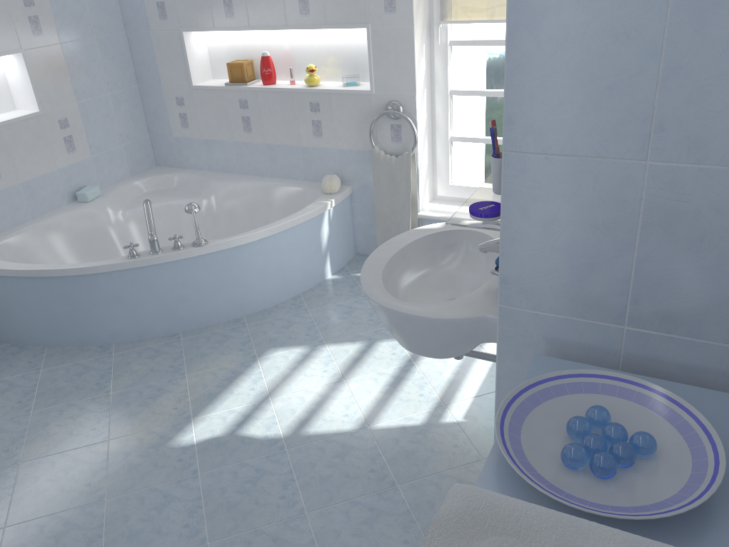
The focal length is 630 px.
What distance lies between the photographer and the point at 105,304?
10.2 feet

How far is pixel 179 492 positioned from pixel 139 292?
1172 millimetres

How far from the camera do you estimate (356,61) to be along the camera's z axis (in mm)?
3605

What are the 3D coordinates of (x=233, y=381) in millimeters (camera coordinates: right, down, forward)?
(-590, 488, 2856)

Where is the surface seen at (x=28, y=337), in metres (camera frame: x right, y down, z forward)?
(-1.72, 0.33, 3.24)

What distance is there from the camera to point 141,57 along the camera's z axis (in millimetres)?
4055

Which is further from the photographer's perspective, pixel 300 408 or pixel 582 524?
pixel 300 408

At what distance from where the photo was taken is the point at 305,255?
138 inches

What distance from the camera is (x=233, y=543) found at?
6.77 feet

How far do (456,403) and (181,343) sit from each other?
143 cm

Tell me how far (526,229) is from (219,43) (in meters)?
3.29

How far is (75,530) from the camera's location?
216cm

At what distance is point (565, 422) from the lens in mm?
1100

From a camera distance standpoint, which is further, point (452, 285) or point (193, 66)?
point (193, 66)

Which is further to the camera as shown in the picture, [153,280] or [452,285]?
[153,280]

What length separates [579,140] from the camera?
44.1 inches

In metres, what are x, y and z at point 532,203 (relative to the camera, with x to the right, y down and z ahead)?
(0.32, -0.13, 1.21)

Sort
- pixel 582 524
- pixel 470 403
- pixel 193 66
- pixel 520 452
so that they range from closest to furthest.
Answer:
pixel 582 524
pixel 520 452
pixel 470 403
pixel 193 66

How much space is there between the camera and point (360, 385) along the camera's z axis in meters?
2.76

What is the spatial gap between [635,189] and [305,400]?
6.15 ft

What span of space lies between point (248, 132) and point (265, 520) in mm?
2504

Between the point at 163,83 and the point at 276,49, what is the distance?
2.68 ft

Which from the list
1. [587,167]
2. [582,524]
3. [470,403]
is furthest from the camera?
[470,403]
